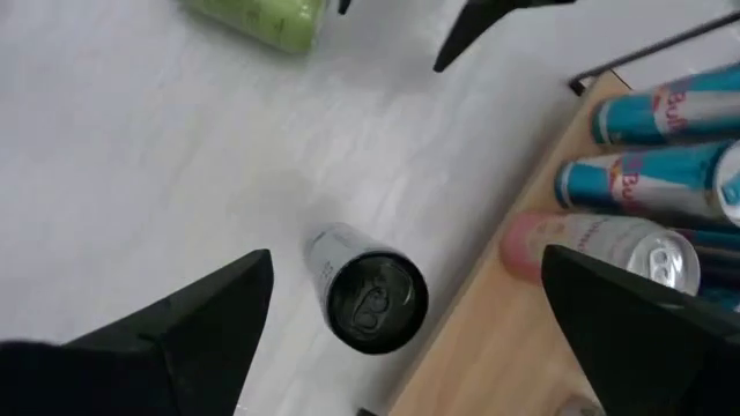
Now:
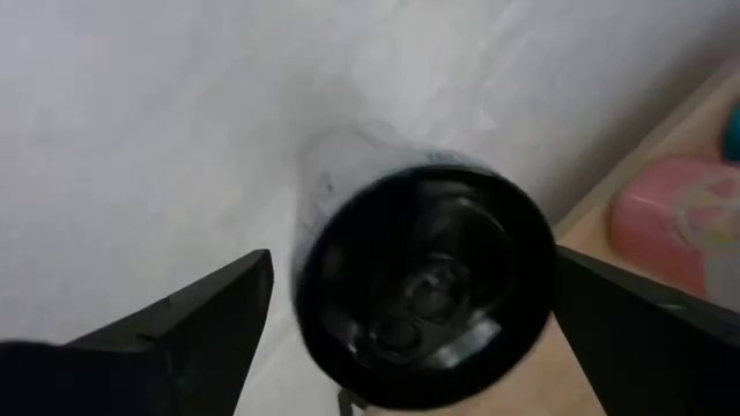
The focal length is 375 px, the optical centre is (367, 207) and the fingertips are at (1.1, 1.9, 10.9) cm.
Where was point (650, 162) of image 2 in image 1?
[518, 214]
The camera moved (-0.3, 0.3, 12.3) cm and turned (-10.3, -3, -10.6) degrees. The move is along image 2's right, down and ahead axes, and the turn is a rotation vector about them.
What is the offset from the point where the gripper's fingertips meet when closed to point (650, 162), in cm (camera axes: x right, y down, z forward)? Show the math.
Match in image 1: (518, 214)
Lens distortion: small
With the camera's turn undone = (518, 214) rotated by (10.3, 3, 10.6) degrees = (545, 176)
Parallax in x = 545 - 650 = -105 px
Pixels from centre = 545 - 367 = 178 px
Depth = (focal length * move right - pixels from centre * move ahead) / parallax = (375 * (-0.3) - 178 * 12.3) / (-105) = (-112.5 - 2189.4) / (-105) = -2301.9 / (-105) = 21.9 cm
Right of the camera ~ 16.8 cm
Down from the camera ~ -2.7 cm
From the fingertips = (right, down, depth) - fingertips = (16.8, -2.7, 21.9) - (1.1, 1.9, 10.9) = (15.7, -4.6, 11.0) cm
Between the fingers? no
